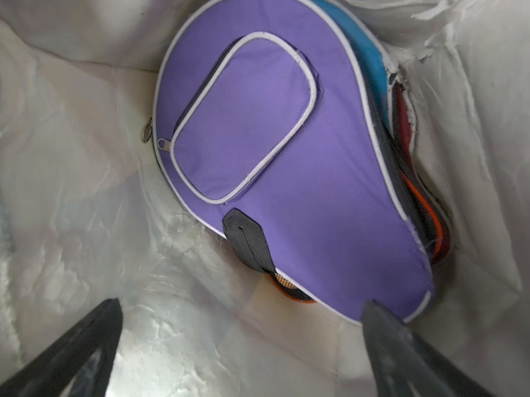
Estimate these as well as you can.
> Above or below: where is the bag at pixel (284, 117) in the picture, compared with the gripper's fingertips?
above
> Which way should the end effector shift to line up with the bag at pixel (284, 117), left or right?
right
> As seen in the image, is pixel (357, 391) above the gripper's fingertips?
no
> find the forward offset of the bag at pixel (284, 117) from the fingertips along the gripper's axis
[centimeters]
approximately 11.8 cm
